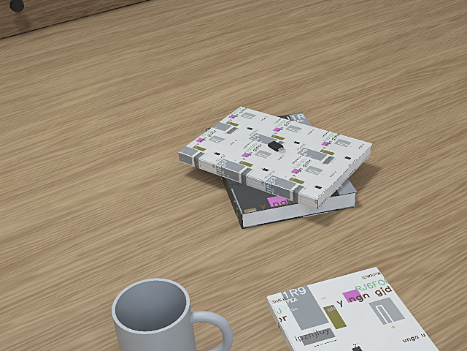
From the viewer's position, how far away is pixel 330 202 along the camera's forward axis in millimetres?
856

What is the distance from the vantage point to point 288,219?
85.2 centimetres

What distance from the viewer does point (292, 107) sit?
109.3 centimetres

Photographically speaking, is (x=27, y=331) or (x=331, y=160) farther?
(x=331, y=160)

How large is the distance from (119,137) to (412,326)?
55.0cm

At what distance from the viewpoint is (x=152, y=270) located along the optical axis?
2.593ft

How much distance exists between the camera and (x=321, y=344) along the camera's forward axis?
0.667 metres

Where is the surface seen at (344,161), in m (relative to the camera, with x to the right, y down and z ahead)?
(0.141, -0.017, 0.883)

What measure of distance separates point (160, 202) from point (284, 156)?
173 millimetres

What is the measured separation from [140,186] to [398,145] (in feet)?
1.210

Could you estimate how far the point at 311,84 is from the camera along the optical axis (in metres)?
1.157

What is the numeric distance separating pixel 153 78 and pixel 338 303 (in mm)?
637

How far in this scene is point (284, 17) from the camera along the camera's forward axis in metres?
1.416

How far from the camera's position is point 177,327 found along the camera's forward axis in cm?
59.9

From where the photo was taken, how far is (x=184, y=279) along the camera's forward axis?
0.774 meters

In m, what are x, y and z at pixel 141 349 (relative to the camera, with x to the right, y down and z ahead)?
(-0.080, 0.151, 0.600)

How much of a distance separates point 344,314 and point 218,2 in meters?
0.980

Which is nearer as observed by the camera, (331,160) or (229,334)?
(229,334)

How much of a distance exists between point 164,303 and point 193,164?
0.974 feet

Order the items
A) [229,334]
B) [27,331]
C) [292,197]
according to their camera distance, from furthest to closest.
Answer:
[292,197], [27,331], [229,334]

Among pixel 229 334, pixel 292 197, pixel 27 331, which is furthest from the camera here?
pixel 292 197

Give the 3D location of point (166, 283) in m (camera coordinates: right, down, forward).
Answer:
(-0.063, 0.100, 0.644)
